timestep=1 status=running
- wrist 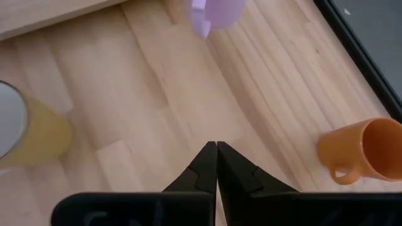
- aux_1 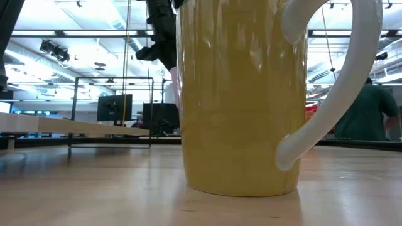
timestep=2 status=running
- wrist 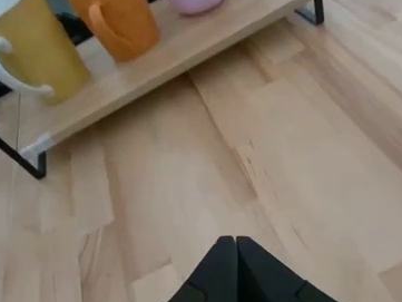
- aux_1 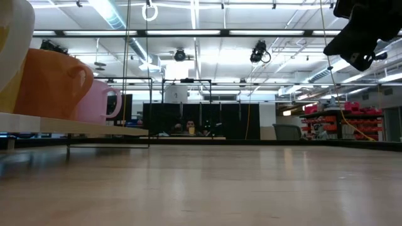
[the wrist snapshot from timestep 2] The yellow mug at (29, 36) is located 40.3 centimeters from the end effector's fingertips.
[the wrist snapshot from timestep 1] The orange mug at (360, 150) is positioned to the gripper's right.
